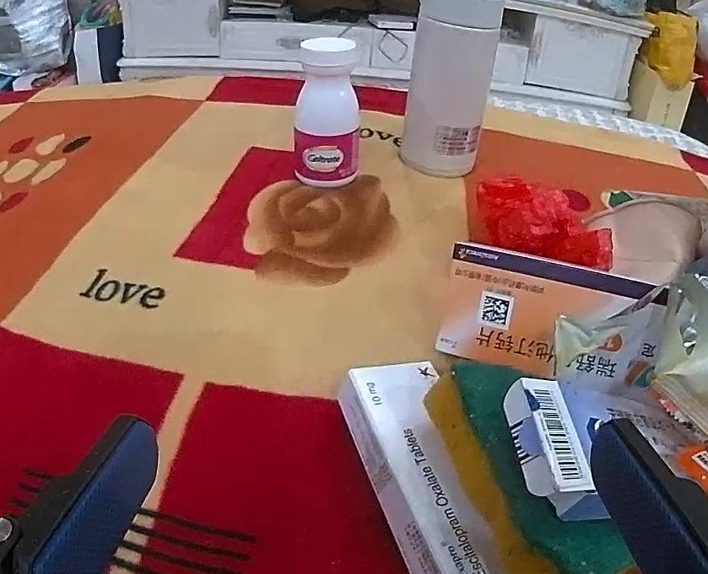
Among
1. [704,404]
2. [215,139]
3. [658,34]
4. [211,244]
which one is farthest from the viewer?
[658,34]

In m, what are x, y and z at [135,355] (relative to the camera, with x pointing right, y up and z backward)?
(-0.115, -0.036, -0.254)

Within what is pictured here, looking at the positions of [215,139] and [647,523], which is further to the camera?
[215,139]

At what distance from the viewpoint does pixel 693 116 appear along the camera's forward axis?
160.2cm

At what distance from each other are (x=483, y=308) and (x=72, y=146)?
0.404 meters

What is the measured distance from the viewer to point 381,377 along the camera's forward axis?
22.6 centimetres

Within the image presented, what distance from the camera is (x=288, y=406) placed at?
0.238 metres

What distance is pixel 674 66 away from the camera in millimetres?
1447

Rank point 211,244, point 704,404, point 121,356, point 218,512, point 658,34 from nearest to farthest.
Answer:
point 704,404 < point 218,512 < point 121,356 < point 211,244 < point 658,34

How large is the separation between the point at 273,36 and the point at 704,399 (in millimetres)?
1806

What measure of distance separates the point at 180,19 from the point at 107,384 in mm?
1781

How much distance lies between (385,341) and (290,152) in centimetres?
22.4

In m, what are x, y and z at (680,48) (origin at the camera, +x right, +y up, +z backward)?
(1.130, 0.834, -1.410)

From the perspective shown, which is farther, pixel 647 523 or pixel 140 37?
pixel 140 37

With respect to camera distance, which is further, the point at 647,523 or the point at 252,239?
the point at 252,239

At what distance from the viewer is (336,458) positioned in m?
0.218

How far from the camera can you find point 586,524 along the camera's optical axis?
5.88 inches

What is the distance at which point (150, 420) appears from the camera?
226 millimetres

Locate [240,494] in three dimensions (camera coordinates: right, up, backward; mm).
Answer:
(-48, -86, -202)

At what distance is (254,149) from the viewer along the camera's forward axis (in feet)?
1.414

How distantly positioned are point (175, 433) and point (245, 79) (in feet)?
1.517

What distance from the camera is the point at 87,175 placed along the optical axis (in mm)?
389

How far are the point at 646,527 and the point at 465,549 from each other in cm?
10.1
